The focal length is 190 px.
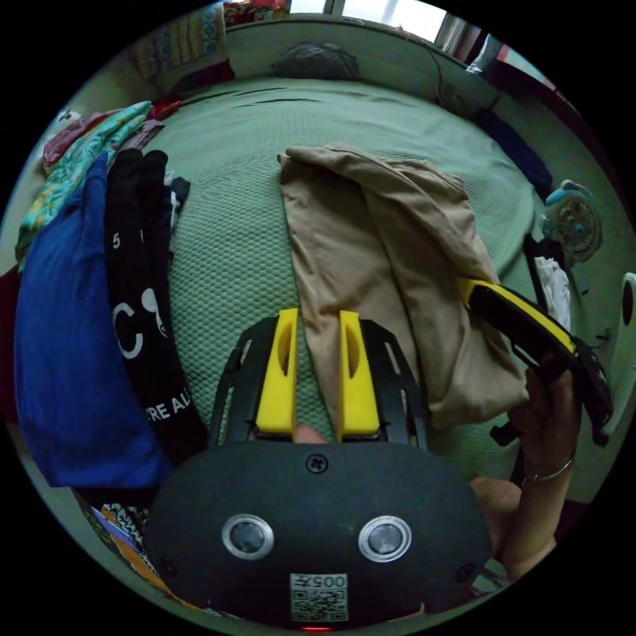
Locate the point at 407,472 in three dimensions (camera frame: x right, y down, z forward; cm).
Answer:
(2.7, 4.6, 4.3)

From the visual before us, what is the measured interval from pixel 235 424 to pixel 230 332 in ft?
0.348

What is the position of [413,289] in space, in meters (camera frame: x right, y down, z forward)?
(0.089, -0.032, 0.161)

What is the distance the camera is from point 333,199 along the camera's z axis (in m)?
0.182

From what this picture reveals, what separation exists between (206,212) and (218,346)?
0.501ft

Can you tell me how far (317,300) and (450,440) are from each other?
8.47 inches

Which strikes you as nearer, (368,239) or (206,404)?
(206,404)

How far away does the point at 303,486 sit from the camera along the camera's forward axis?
0.041 meters

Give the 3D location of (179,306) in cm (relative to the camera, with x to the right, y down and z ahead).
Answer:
(-13.8, -1.7, 15.1)

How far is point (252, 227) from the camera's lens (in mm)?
167

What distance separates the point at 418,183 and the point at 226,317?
269 millimetres

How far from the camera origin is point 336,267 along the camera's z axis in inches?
6.47

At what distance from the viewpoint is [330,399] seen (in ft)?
0.507

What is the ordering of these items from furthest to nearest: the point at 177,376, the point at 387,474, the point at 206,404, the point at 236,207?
the point at 236,207
the point at 206,404
the point at 177,376
the point at 387,474

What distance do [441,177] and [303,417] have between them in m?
0.342

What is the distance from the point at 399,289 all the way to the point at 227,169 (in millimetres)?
273

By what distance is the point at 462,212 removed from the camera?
18.4cm

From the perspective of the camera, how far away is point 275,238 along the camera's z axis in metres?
0.168

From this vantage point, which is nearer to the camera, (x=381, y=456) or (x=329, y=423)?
(x=381, y=456)

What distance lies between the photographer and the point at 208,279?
0.156 m

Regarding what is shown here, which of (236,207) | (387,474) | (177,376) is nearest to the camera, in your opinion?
(387,474)

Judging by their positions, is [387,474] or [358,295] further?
[358,295]

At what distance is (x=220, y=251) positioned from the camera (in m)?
0.161
